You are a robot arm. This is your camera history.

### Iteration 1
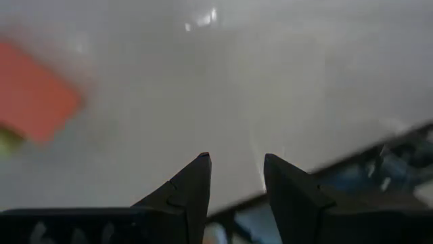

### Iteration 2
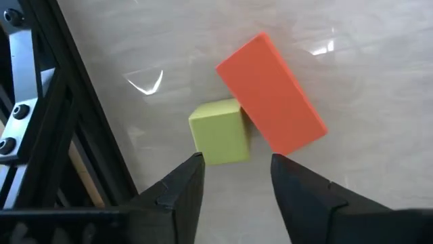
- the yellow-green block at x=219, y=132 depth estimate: 5 inches
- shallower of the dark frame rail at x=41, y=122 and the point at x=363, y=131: the dark frame rail at x=41, y=122
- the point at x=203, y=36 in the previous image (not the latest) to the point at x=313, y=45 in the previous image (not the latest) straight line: 4 inches
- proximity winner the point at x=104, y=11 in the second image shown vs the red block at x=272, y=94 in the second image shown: the red block at x=272, y=94 in the second image shown
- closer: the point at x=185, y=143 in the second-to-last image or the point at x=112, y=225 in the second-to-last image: the point at x=112, y=225 in the second-to-last image
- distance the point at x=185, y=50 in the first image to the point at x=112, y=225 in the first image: 6 inches
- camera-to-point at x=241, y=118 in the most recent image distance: 5 inches
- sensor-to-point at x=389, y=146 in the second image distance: 6 inches
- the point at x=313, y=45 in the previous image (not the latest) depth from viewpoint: 8 inches
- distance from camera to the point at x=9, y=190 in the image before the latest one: 7 inches
